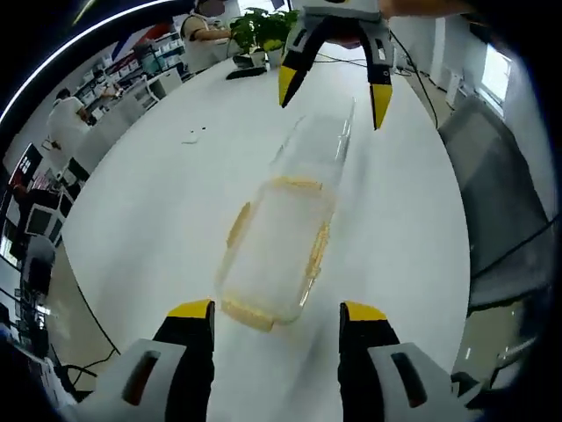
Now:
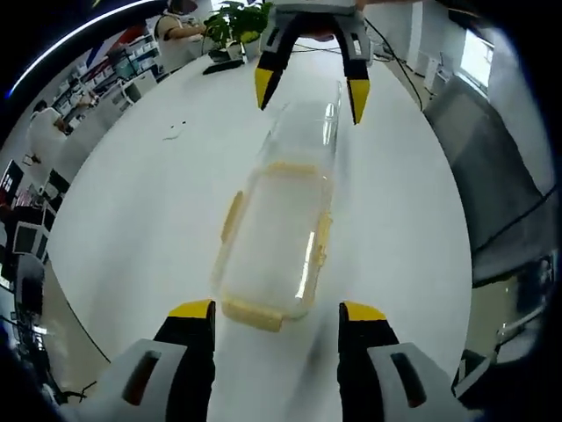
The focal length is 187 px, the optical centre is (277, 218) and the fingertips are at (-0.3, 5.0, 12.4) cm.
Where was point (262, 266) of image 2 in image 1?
[262, 272]
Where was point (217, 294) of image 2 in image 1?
[219, 293]
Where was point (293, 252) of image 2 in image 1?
[291, 262]
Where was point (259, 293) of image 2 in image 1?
[256, 297]
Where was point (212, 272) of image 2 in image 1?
[217, 272]
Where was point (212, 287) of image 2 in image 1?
[216, 285]
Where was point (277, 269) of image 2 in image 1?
[275, 276]
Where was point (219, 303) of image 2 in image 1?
[220, 303]
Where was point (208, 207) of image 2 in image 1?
[219, 213]
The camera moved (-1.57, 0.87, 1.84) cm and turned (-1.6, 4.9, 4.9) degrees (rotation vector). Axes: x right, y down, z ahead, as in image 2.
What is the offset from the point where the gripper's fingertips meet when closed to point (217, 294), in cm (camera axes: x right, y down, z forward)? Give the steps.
Same point in image 1: (219, 293)
Lens distortion: too large to triangulate
Depth by eye ≈ 18.3 cm
Right of the camera ≈ -6.6 cm
Down from the camera ≈ 8.3 cm
From the fingertips = (right, down, depth) − fingertips = (-6.6, 8.3, 18.3) − (-0.3, 5.0, 12.4) = (-6.3, 3.3, 5.9) cm
Is that point where the fingertips would close? no
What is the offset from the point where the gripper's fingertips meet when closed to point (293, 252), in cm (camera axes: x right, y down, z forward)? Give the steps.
Same point in image 1: (291, 262)
Lens distortion: small
Corrected for the turn = (291, 262) rotated by (1.6, -4.9, -4.9) degrees = (278, 256)
Parallax in x = 278 − 293 = -15 px
Pixels from centre = 278 − 277 = 1 px
Depth = (focal length × move right − pixels from centre × move ahead) ÷ parallax = (187 × (-1.57) − 1 × 1.84) ÷ (-15) = (-293.59 − 1.84) ÷ (-15) = -295.43 ÷ (-15) = 19.7 cm
Right of the camera = (x − centre x) × depth ÷ focal length = (293 − 277) × 19.7 ÷ 187 = 1.7 cm
Down from the camera = (y − centre y) × depth ÷ focal length = (252 − 218) × 19.7 ÷ 187 = 3.6 cm
From the fingertips = (right, down, depth) − fingertips = (1.7, 3.6, 19.7) − (-0.3, 5.0, 12.4) = (2.0, -1.4, 7.3) cm
Is that point where the fingertips would close? no
